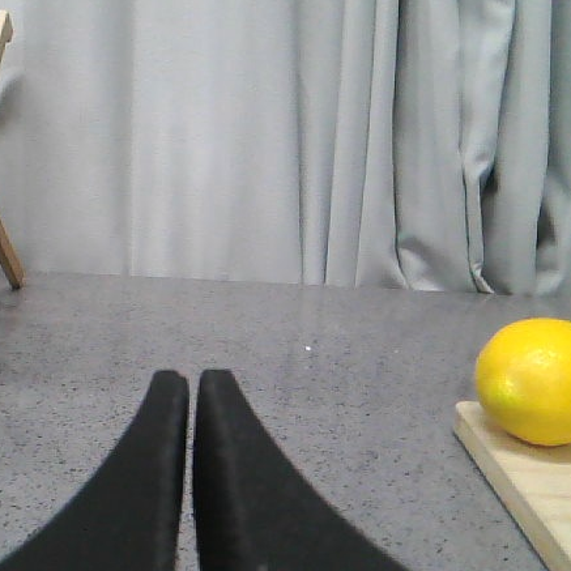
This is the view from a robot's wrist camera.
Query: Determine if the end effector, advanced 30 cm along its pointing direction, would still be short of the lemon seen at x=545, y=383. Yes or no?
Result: no
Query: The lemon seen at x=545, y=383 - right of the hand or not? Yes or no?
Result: yes
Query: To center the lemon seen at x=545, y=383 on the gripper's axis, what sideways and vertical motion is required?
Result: right: 17.6 cm and down: 11.1 cm
